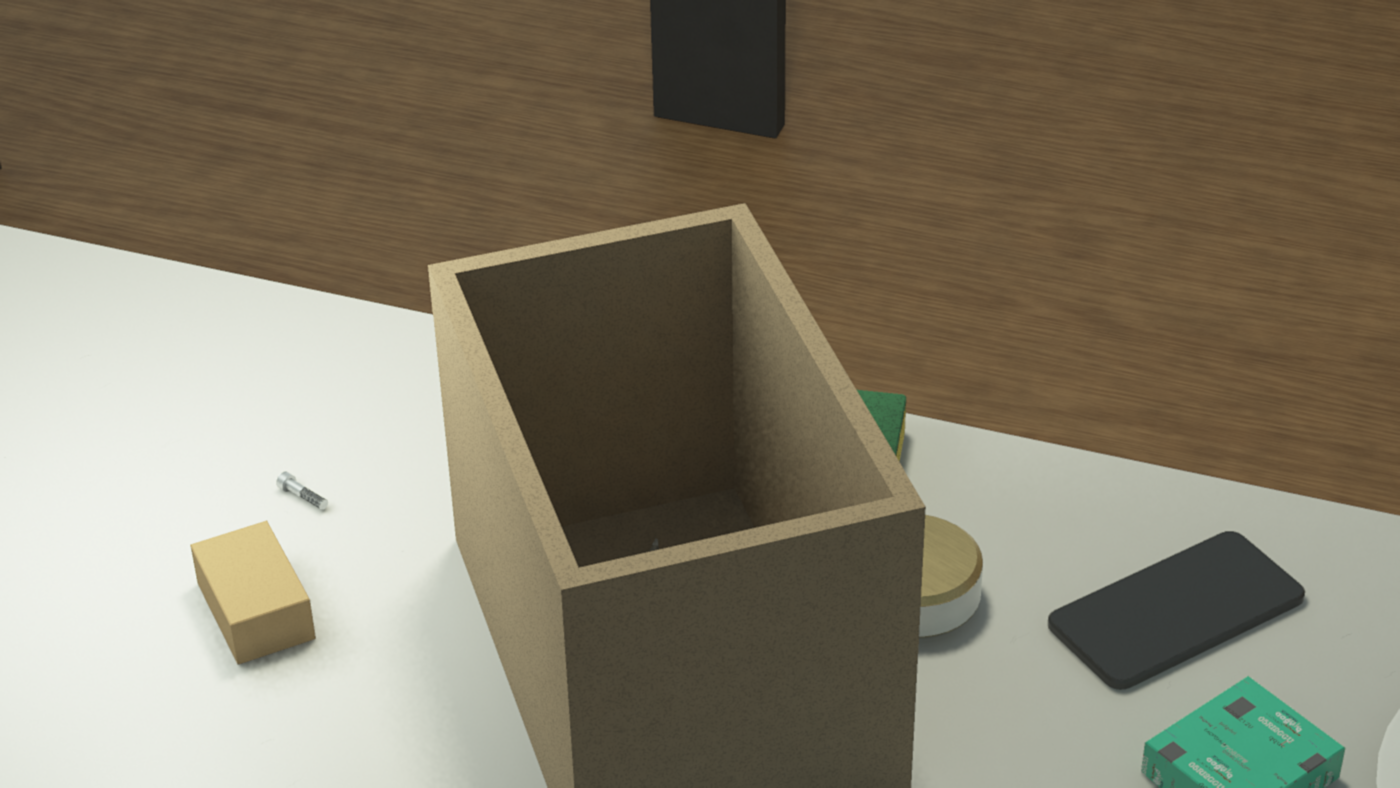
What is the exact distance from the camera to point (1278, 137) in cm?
355.3

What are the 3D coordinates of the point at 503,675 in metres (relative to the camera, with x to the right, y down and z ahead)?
(-0.120, 0.173, 1.577)

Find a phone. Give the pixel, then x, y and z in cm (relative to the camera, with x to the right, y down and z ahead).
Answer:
(1175, 609), at (29.6, 13.4, 160.1)

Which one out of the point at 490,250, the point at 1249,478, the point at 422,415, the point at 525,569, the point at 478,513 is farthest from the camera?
the point at 490,250

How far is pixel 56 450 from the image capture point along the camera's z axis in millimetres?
1753

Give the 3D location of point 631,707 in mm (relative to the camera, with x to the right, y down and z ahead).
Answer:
(-37, 168, 1382)

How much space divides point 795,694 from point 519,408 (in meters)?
0.298

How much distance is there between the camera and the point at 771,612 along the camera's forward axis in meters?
1.371

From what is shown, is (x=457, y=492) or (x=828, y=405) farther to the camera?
(x=457, y=492)

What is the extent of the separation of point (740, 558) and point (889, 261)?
202.7 cm

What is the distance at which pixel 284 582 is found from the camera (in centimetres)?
159.4

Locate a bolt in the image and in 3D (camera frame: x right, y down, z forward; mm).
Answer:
[300, 490], at (-264, 64, 1702)

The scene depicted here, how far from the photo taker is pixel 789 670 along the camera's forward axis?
4.602ft

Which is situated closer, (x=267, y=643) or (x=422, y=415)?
(x=267, y=643)

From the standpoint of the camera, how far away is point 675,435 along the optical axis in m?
1.662

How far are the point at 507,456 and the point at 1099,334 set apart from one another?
6.276 feet

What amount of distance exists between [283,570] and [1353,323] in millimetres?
1952

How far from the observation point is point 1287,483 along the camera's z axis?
2982mm

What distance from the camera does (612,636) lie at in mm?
1345
